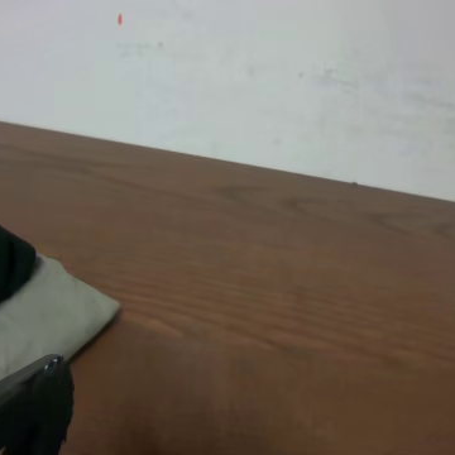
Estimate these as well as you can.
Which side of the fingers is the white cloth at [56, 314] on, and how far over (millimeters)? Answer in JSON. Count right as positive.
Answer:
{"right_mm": -134}
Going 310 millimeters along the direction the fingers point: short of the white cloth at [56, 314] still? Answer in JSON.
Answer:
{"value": false}
